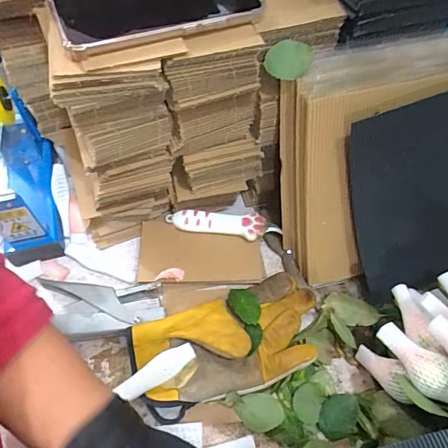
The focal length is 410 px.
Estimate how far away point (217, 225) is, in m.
0.47
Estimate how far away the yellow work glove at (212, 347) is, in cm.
41.2
